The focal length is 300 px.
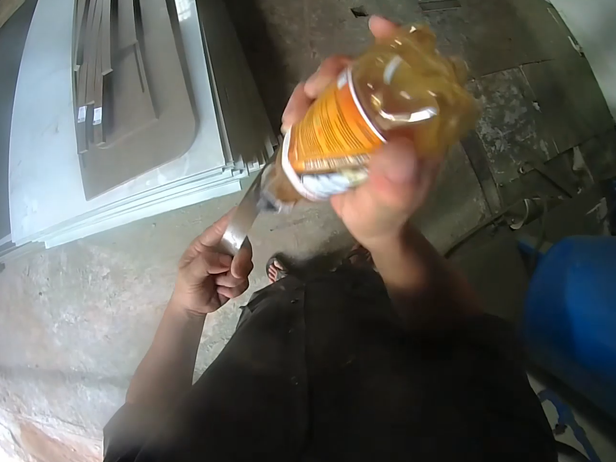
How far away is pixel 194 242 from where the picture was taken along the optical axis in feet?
1.005

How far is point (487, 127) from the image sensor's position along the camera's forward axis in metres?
1.333

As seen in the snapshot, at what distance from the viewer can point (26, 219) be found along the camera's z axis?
898 mm

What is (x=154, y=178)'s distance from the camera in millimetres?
833

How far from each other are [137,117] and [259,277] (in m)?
0.960

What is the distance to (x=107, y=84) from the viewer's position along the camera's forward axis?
2.475 ft

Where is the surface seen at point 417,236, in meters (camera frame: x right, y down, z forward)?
(0.083, 0.005, 0.214)

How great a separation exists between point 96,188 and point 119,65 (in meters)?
0.457

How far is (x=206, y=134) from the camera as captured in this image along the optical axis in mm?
829

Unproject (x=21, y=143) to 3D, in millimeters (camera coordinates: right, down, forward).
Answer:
(-1472, -436, 931)

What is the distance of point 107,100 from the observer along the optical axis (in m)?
0.758

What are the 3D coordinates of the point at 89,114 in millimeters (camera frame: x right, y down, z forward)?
(-745, -399, 752)

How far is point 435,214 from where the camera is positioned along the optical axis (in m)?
1.341

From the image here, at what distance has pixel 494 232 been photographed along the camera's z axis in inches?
52.38
